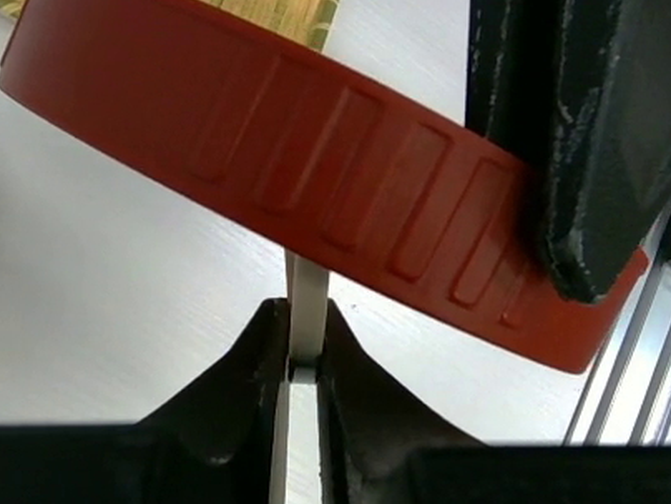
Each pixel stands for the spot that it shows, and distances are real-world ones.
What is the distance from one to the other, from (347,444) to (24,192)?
28.4 cm

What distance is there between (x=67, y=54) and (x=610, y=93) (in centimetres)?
6.5

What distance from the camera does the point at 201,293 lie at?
0.330 meters

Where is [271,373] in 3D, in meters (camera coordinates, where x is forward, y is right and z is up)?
(0.100, -0.010, -0.019)

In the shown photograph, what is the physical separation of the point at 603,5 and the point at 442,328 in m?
0.324

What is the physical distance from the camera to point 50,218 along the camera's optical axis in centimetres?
30.7

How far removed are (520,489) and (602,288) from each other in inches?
1.88

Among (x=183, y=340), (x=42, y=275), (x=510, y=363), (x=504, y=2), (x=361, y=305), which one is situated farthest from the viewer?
(x=510, y=363)

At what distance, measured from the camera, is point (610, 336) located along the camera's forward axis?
421 millimetres

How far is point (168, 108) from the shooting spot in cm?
7.6

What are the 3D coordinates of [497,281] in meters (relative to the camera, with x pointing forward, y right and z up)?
(0.077, 0.019, -0.003)

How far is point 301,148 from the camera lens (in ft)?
0.245

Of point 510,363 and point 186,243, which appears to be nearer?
point 186,243

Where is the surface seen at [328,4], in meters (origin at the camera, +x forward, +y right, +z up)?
(0.366, -0.005, 0.141)

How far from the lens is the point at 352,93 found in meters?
0.073

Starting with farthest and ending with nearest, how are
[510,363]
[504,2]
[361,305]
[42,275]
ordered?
[510,363] → [361,305] → [42,275] → [504,2]

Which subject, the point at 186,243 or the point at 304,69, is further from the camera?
the point at 186,243

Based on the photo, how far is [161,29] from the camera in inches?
2.98

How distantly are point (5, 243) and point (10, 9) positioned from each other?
0.113 m

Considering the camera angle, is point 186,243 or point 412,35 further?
point 412,35

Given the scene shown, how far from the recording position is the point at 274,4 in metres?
0.357

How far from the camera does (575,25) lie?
2.58 inches

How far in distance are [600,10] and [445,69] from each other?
351mm
